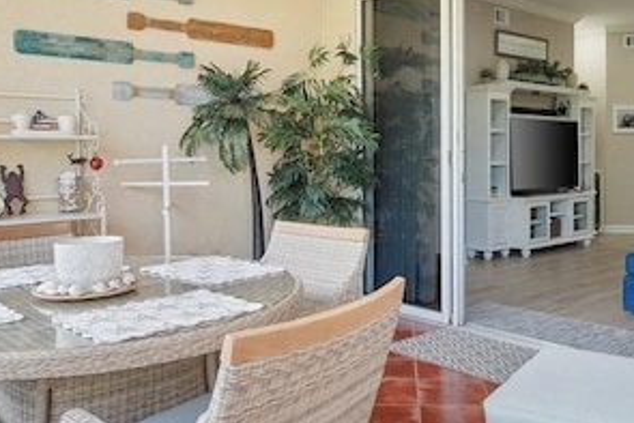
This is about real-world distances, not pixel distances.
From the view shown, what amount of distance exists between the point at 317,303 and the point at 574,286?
3.46 meters

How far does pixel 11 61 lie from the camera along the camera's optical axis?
12.0ft

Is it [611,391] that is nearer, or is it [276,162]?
[611,391]

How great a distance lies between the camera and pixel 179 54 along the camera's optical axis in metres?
4.24

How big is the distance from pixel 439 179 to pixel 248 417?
10.8 feet

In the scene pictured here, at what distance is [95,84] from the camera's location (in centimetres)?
395

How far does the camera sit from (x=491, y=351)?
363 cm

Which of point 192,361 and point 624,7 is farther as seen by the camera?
point 624,7

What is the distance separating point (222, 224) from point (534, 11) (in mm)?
4580

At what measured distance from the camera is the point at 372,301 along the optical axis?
47.9 inches

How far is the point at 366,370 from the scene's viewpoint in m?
1.31

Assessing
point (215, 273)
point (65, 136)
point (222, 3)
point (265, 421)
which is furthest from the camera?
point (222, 3)

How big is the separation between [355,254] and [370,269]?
7.66 ft

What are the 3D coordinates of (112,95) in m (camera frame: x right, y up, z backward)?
(-1.27, 0.74, -4.02)

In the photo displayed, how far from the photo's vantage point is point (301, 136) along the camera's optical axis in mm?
4466

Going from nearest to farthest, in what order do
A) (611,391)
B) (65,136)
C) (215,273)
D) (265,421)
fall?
(265,421) → (611,391) → (215,273) → (65,136)

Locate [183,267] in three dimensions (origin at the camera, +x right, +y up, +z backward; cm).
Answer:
(-48, -20, -237)

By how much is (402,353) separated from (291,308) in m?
1.95

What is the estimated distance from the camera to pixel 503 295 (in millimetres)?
4939

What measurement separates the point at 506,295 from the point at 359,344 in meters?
3.98

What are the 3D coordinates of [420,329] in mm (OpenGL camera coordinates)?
(694, -768, -4173)

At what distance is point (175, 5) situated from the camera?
4.20 metres

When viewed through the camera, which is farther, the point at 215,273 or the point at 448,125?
the point at 448,125
